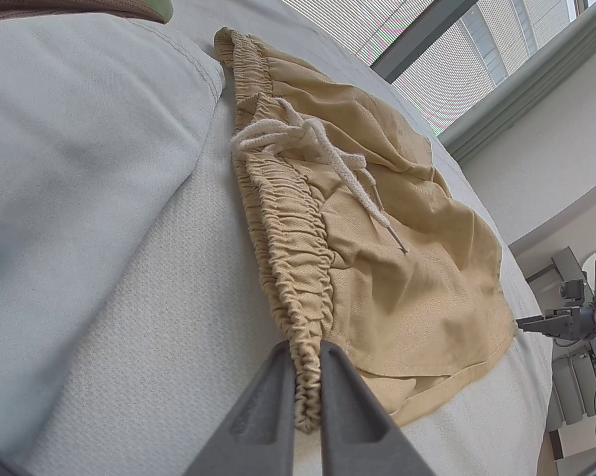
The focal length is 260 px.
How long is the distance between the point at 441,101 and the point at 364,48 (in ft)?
2.30

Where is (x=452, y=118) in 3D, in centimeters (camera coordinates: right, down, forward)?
(112.5, -85.1, 158.5)

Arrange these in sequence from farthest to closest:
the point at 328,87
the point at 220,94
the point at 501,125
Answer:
the point at 501,125 > the point at 328,87 > the point at 220,94

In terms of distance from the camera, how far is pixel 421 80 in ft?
4.18

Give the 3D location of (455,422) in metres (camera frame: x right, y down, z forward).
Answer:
(0.117, 0.142, 0.155)

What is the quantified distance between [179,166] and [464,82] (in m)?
1.94

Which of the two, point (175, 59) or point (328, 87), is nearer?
point (175, 59)

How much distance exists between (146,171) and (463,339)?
0.807ft

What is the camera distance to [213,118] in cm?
15.3

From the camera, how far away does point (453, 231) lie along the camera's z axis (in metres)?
0.24

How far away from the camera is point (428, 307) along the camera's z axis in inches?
6.68

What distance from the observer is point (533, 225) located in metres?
1.52

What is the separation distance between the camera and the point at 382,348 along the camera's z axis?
0.13 m

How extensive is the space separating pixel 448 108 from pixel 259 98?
190.2 cm

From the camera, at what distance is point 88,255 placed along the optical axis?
69mm

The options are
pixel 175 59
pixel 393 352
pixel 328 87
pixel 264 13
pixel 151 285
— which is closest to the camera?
pixel 151 285

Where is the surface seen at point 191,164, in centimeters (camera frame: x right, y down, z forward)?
(-5.3, -3.5, 12.0)

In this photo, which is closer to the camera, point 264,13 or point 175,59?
point 175,59

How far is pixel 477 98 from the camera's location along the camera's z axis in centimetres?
146.9

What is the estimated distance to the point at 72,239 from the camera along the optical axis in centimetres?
6.4

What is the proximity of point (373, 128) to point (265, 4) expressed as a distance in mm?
514

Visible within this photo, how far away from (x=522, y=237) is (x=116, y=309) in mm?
2327

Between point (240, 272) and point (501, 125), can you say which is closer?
point (240, 272)
